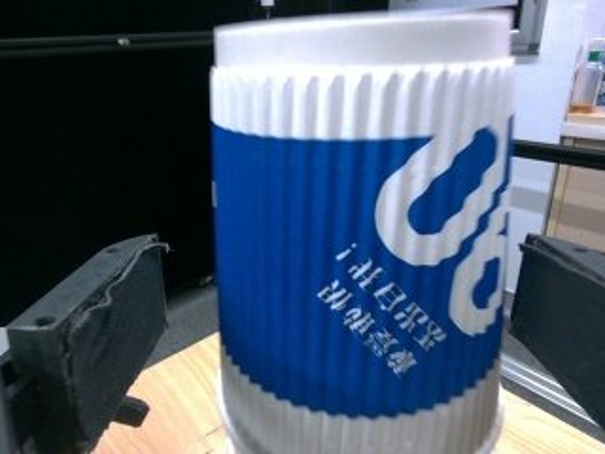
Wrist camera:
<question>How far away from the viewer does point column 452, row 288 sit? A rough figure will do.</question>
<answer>I'd say 3 inches.</answer>
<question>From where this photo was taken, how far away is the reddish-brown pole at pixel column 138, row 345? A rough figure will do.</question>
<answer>I can't spot any reddish-brown pole.</answer>
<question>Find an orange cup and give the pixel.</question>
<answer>I'd need a view that shows the orange cup, and this one doesn't.</answer>
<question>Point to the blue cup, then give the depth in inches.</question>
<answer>column 358, row 265, 3 inches</answer>
